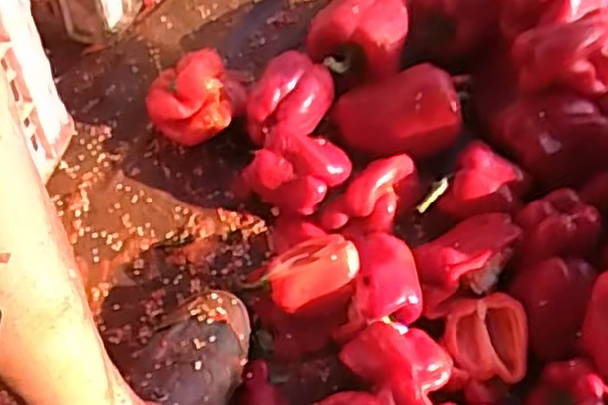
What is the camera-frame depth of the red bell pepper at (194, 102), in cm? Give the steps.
Edge pixels: (149, 120), (227, 72)
Actual size parallel to the image plane ≈ 9.5 cm
Size in pixels = √((227 − 149)² + (120 − 72)²) = 92 px
Focal length ≈ 750 px
Depth = focal length × actual size ÷ size in pixels = 750 × 9.5 ÷ 92 = 77.4 cm
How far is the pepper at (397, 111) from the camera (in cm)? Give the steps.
Edge pixels: (331, 112), (462, 113)
Actual size parallel to the image plane ≈ 13.3 cm
Size in pixels = √((462 − 331)² + (113 − 112)²) = 131 px
Depth = focal length × actual size ÷ size in pixels = 750 × 13.3 ÷ 131 = 76.1 cm
